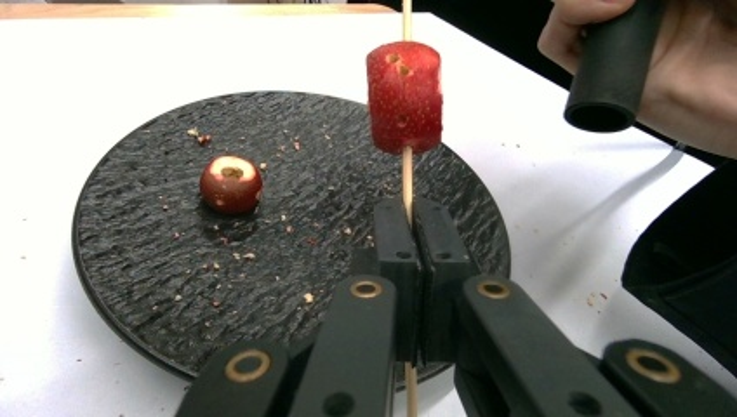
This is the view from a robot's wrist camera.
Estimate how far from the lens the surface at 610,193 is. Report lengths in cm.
Maybe 30.3 cm.
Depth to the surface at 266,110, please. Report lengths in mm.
That's 251 mm.
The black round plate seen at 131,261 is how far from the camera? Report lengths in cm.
Looks like 14.9 cm.
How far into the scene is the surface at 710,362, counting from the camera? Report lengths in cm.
Maybe 19.9 cm.
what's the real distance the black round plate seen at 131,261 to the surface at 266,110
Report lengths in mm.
Approximately 136 mm.
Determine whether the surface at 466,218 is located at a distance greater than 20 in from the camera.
No.
